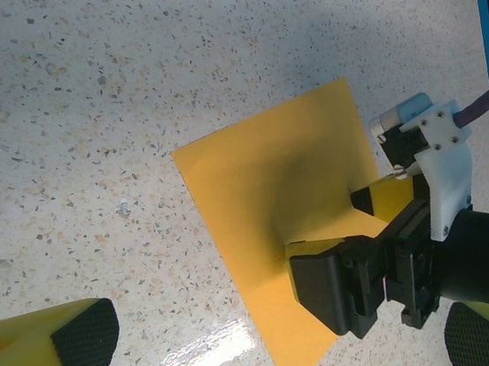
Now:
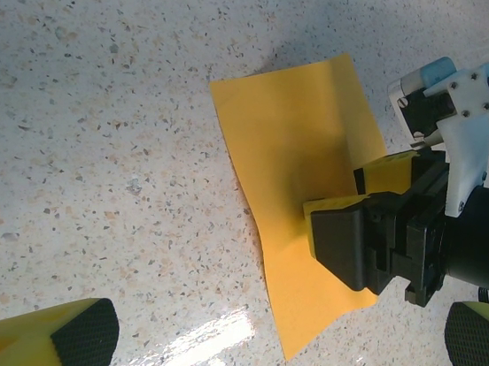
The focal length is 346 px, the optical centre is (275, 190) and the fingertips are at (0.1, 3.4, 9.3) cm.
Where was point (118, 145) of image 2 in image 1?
[107, 171]
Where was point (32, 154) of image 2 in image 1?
[24, 183]
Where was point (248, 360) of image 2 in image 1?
out of view
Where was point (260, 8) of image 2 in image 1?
[243, 33]
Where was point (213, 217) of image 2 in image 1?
[201, 236]
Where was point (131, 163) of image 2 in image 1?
[120, 187]
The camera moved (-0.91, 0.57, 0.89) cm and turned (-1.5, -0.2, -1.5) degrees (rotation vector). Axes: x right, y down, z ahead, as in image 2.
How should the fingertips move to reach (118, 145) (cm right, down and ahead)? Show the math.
In image 1: (107, 171)
Lens distortion: small
Corrected for the turn = (107, 171) rotated by (1.5, 0.2, 1.5) degrees = (109, 158)
Disparity in y = 158 − 145 = 13 px
Pixels from centre = 158 − 190 = -32 px
Depth = (focal length × move down − pixels from centre × move ahead) ÷ disparity = (346 × 0.57 − (-32) × 0.89) ÷ 13 = (197.22 − (-28.48)) ÷ 13 = 225.7 ÷ 13 = 17.4 cm
Right of the camera = (x − centre x) × depth ÷ focal length = (118 − 275) × 17.4 ÷ 346 = -7.9 cm
Down from the camera = (y − centre y) × depth ÷ focal length = (145 − 190) × 17.4 ÷ 346 = -2.3 cm
From the fingertips = (right, down, depth) − fingertips = (-7.9, -2.3, 17.4) − (0.1, 3.4, 9.3) = (-8.0, -5.7, 8.1) cm
Between the fingers? no
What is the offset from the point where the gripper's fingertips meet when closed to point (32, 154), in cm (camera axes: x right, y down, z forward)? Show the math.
In image 1: (24, 183)
Lens distortion: small, but there's too little parallax to triangulate reliably
Depth by eye ≈ 15.1 cm
Right of the camera ≈ -10.8 cm
Down from the camera ≈ -1.6 cm
From the fingertips = (right, down, depth) − fingertips = (-10.8, -1.6, 15.1) − (0.1, 3.4, 9.3) = (-10.9, -5.0, 5.8) cm
Between the fingers? no
